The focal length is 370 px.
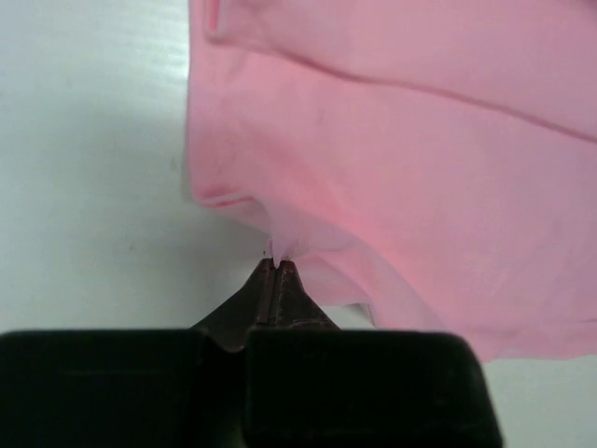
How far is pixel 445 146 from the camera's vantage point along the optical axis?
0.22 meters

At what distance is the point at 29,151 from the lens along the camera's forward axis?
181 millimetres

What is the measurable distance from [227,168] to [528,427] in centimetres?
32.9

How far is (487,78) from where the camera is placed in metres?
0.21

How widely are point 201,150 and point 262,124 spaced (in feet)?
0.12

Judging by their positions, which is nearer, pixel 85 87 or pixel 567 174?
pixel 85 87

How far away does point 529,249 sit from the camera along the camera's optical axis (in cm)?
25.1

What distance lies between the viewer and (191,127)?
0.19m

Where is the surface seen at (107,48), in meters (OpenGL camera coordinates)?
(-0.088, 0.086, -0.174)

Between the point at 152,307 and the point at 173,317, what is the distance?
14 mm

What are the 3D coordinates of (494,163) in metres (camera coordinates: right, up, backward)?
(0.128, 0.040, -0.228)

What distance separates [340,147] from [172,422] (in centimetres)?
19.1

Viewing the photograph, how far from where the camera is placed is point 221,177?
0.20 m

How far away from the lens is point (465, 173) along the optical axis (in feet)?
0.74

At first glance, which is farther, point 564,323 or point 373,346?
point 564,323

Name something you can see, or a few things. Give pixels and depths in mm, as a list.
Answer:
- t-shirt (401,159): 218 mm

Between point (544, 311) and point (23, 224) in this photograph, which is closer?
point (23, 224)

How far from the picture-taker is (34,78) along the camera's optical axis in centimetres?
17.2
